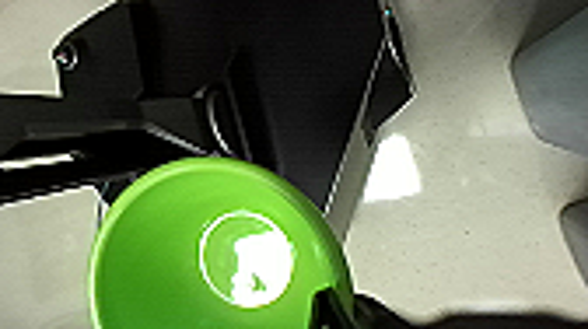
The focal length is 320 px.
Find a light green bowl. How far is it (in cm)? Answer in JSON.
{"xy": [218, 257], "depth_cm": 18.2}
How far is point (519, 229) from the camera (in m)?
0.668
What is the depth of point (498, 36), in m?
0.623
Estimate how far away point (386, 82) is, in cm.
43.1
